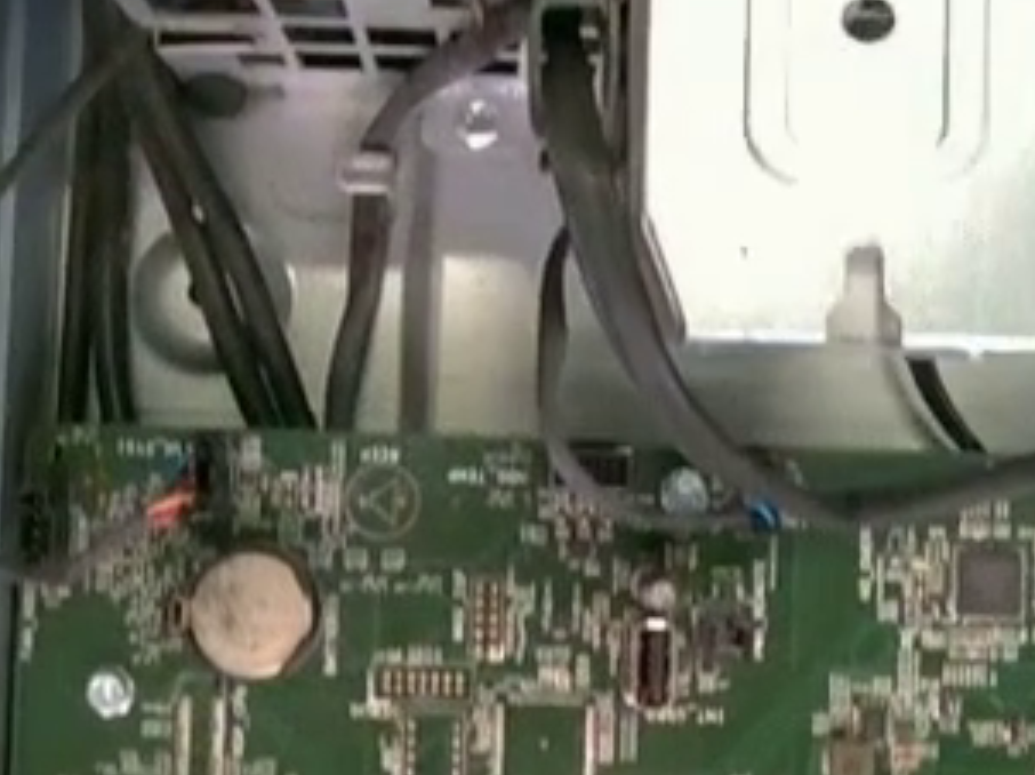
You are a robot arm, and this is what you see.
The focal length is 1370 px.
Prompt: Is the round battery skinnier than 4.5 cm? Return a boolean.
Response: True

Prompt: Okay, so there's the round battery. Is the silver bracket closer to the camera than that, or farther?
Response: Closer.

Prompt: The silver bracket doesn't move. Which way, right or left, does the round battery need to travel in the image to reach it?
Response: Right.

Prompt: To reach the round battery, which vertical direction in the picture must the silver bracket travel?
Response: Down.

